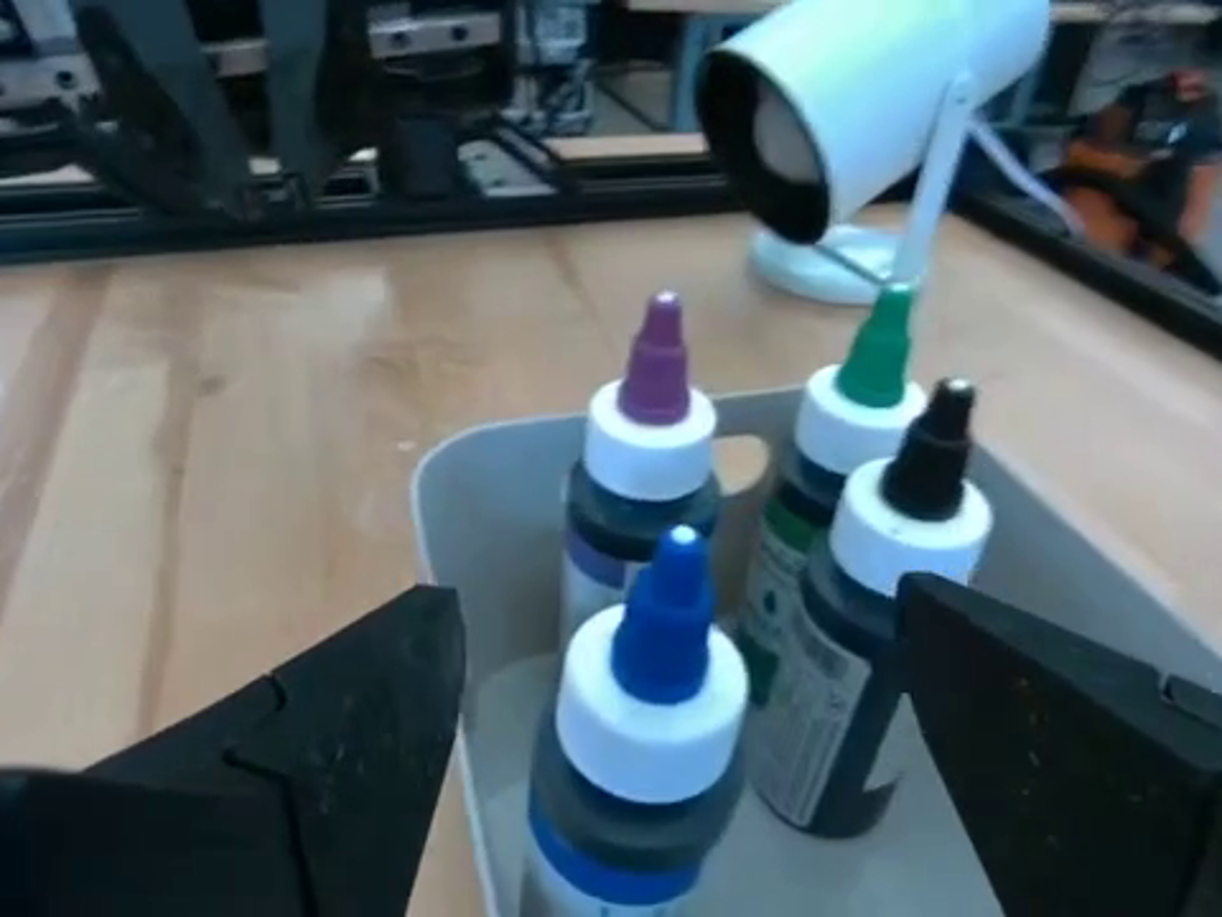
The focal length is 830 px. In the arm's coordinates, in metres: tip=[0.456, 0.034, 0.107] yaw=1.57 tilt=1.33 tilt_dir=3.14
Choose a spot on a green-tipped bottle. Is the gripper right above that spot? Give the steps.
Green-tipped bottle: at (864, 403)
Spot straight below the gripper: (685, 602)
Offset right in the image ≈ 0.045 m
Offset up in the image ≈ 0.074 m
Image right, in the arm's axes = (cos(yaw), sin(yaw)) = (cos(1.57), sin(1.57)) = (0.001, 1.000)
Image up, in the arm's axes = (-sin(yaw), cos(yaw)) = (-1.000, 0.001)
Move = offset right * image right + offset up * image up = 0.045 * (0.001, 1.000) + 0.074 * (-1.000, 0.001) = (-0.074, 0.045) m
Goal = tip + move = (0.456, 0.034) + (-0.074, 0.045) = (0.382, 0.079) m
Distance to move = sqrt((-0.074)^2 + 0.045^2) = 0.087 m
Lined up (within 0.02 m)? 0.087 >= 0.02, so no
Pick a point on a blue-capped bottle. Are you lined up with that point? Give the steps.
Blue-capped bottle: at (637, 773)
Spot straight below the gripper: (685, 602)
Offset right in the image ≈ -0.006 m
Offset up in the image ≈ -0.008 m
Image right, in the arm's axes = (cos(yaw), sin(yaw)) = (cos(1.57), sin(1.57)) = (0.001, 1.000)
Image up, in the arm's axes = (-sin(yaw), cos(yaw)) = (-1.000, 0.001)
Move = offset right * image right + offset up * image up = -0.006 * (0.001, 1.000) + (-0.008) * (-1.000, 0.001) = (0.008, -0.006) m
Goal = tip + move = (0.456, 0.034) + (0.008, -0.006) = (0.464, 0.028) m
Distance to move = sqrt(0.008^2 + (-0.006)^2) = 0.010 m
Lined up (within 0.02 m)? 0.010 < 0.02, so yes
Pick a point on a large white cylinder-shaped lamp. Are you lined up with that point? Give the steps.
Large white cylinder-shaped lamp: at (846, 87)
Spot straight below the gripper: (685, 602)
Offset right in the image ≈ 0.099 m
Offset up in the image ≈ 0.327 m
Image right, in the arm's axes = (cos(yaw), sin(yaw)) = (cos(1.57), sin(1.57)) = (0.001, 1.000)
Image up, in the arm's axes = (-sin(yaw), cos(yaw)) = (-1.000, 0.001)
Move = offset right * image right + offset up * image up = 0.099 * (0.001, 1.000) + 0.327 * (-1.000, 0.001) = (-0.327, 0.099) m
Goal = tip + move = (0.456, 0.034) + (-0.327, 0.099) = (0.129, 0.133) m
Distance to move = sqrt((-0.327)^2 + 0.099^2) = 0.342 m
Lined up (within 0.02 m)? 0.342 >= 0.02, so no
